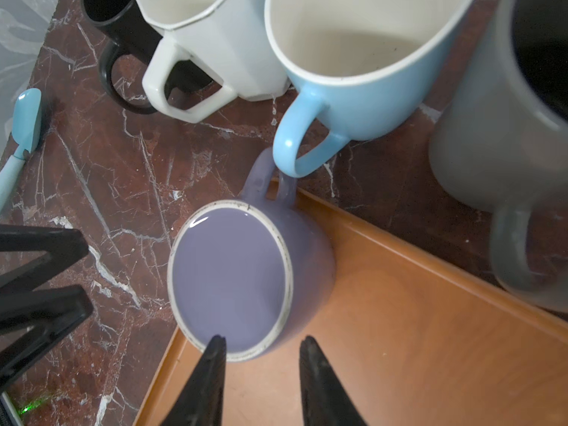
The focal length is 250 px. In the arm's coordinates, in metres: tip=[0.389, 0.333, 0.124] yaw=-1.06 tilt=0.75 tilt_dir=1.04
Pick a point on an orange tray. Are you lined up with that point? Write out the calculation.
Orange tray: at (440, 351)
Going straight down, the gripper lands at: (277, 330)
Error right in the image ≈ 0.074 m
Error up in the image ≈ -0.027 m
Image right, in the arm's axes = (cos(yaw), sin(yaw)) = (cos(-1.06), sin(-1.06)) = (0.489, -0.872)
Image up, in the arm's axes = (-sin(yaw), cos(yaw)) = (0.872, 0.489)
Move = error right × image right + error up × image up = 0.074 × (0.489, -0.872) + (-0.027) × (0.872, 0.489) = (0.013, -0.078) m
Goal = tip + move = (0.389, 0.333) + (0.013, -0.078) = (0.402, 0.255) m
Length of the move = √(0.013² + (-0.078)²) = 0.079 m
Lined up (within 0.02 m)? 0.079 ≥ 0.02, so no
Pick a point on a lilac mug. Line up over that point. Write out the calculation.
Lilac mug: at (252, 268)
Going straight down, the gripper lands at: (277, 330)
Error right in the image ≈ -0.013 m
Error up in the image ≈ 0.024 m
Image right, in the arm's axes = (cos(yaw), sin(yaw)) = (cos(-1.06), sin(-1.06)) = (0.489, -0.872)
Image up, in the arm's axes = (-sin(yaw), cos(yaw)) = (0.872, 0.489)
Move = error right × image right + error up × image up = -0.013 × (0.489, -0.872) + 0.024 × (0.872, 0.489) = (0.015, 0.023) m
Goal = tip + move = (0.389, 0.333) + (0.015, 0.023) = (0.404, 0.356) m
Length of the move = √(0.015² + 0.023²) = 0.027 m
Lined up already (within 0.02 m)? 0.027 ≥ 0.02, so no
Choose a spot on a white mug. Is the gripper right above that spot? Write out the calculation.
White mug: at (204, 16)
Going straight down, the gripper lands at: (277, 330)
Error right in the image ≈ -0.026 m
Error up in the image ≈ 0.138 m
Image right, in the arm's axes = (cos(yaw), sin(yaw)) = (cos(-1.06), sin(-1.06)) = (0.489, -0.872)
Image up, in the arm's axes = (-sin(yaw), cos(yaw)) = (0.872, 0.489)
Move = error right × image right + error up × image up = -0.026 × (0.489, -0.872) + 0.138 × (0.872, 0.489) = (0.108, 0.090) m
Goal = tip + move = (0.389, 0.333) + (0.108, 0.090) = (0.497, 0.423) m
Length of the move = √(0.108² + 0.090²) = 0.141 m
Lined up (within 0.02 m)? 0.141 ≥ 0.02, so no
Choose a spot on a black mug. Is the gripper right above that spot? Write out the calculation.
Black mug: at (124, 26)
Going straight down, the gripper lands at: (277, 330)
Error right in the image ≈ -0.112 m
Error up in the image ≈ 0.182 m
Image right, in the arm's axes = (cos(yaw), sin(yaw)) = (cos(-1.06), sin(-1.06)) = (0.489, -0.872)
Image up, in the arm's axes = (-sin(yaw), cos(yaw)) = (0.872, 0.489)
Move = error right × image right + error up × image up = -0.112 × (0.489, -0.872) + 0.182 × (0.872, 0.489) = (0.104, 0.187) m
Goal = tip + move = (0.389, 0.333) + (0.104, 0.187) = (0.493, 0.520) m
Length of the move = √(0.104² + 0.187²) = 0.214 m
Lined up (within 0.02 m)? 0.214 ≥ 0.02, so no
